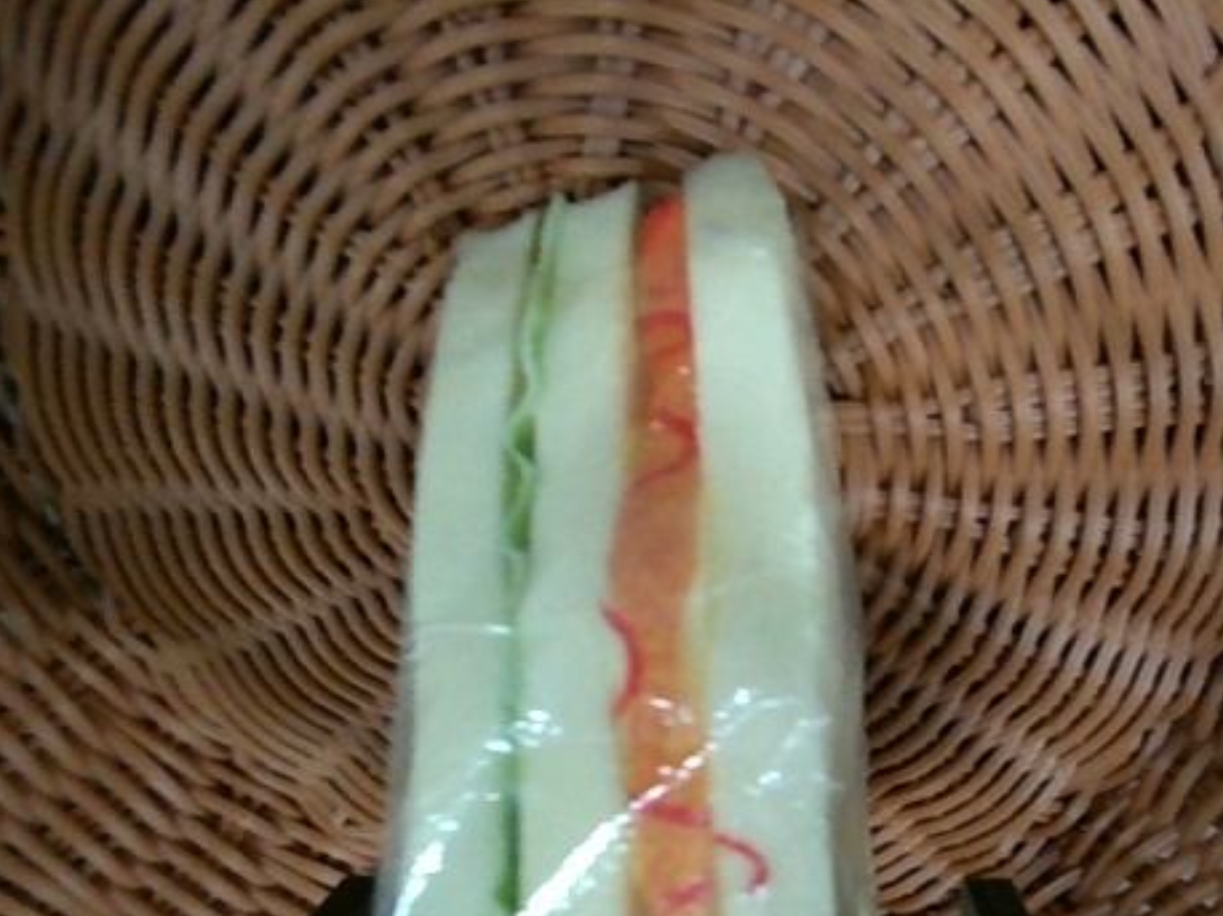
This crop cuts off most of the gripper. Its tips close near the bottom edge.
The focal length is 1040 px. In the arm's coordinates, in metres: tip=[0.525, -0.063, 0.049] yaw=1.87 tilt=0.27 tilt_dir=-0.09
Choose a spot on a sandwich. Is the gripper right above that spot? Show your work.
Sandwich: pixel (626, 717)
Going straight down, the gripper lands at: (715, 776)
Error right in the picture ≈ 0.001 m
Error up in the picture ≈ 0.053 m
Picture right, in the arm's axes = (cos(yaw), sin(yaw)) = (cos(1.87), sin(1.87)) = (-0.295, 0.956)
Picture up, in the arm's axes = (-sin(yaw), cos(yaw)) = (-0.956, -0.295)
Move = error right × picture right + error up × picture up = 0.001 × (-0.295, 0.956) + 0.053 × (-0.956, -0.295) = (-0.051, -0.015) m
Goal = tip + move = (0.525, -0.063) + (-0.051, -0.015) = (0.474, -0.078) m
Distance to move = √((-0.051)² + (-0.015)²) = 0.053 m
Lined up (within 0.02 m)? 0.053 ≥ 0.02, so no
